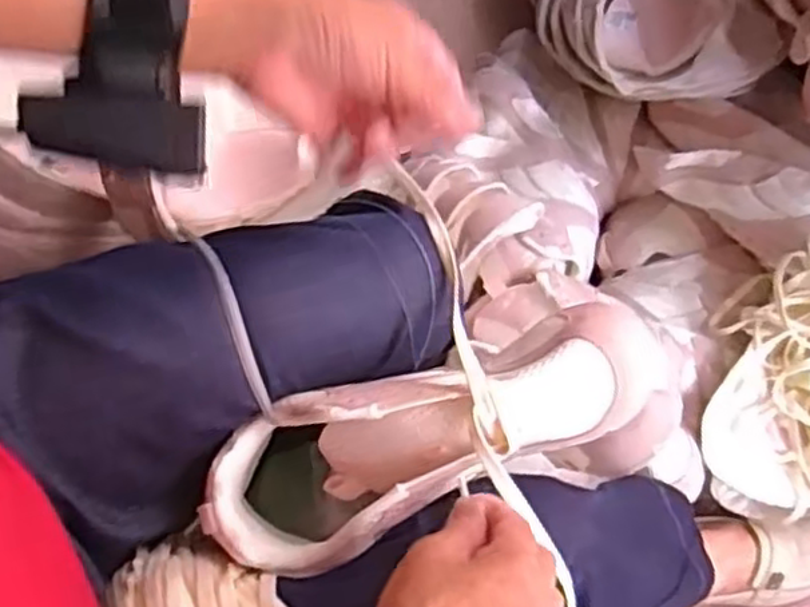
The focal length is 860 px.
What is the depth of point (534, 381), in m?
0.420
